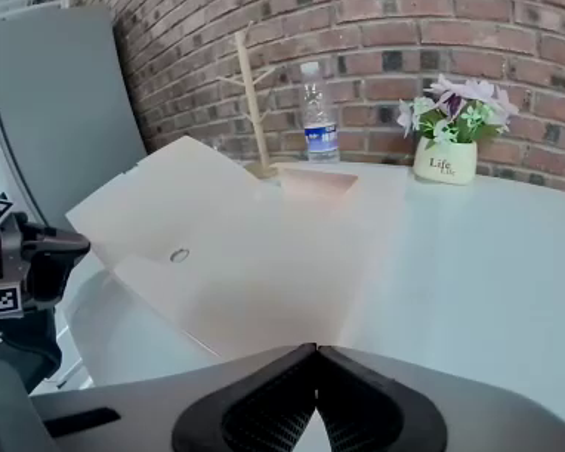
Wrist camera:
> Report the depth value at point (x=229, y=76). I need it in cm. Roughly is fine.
59
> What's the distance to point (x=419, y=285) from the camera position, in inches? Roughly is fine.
8
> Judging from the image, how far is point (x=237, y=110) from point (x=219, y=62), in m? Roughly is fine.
0.15
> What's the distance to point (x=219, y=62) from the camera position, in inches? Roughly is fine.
23
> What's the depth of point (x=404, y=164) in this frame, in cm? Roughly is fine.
47
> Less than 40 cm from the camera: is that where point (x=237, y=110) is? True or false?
false
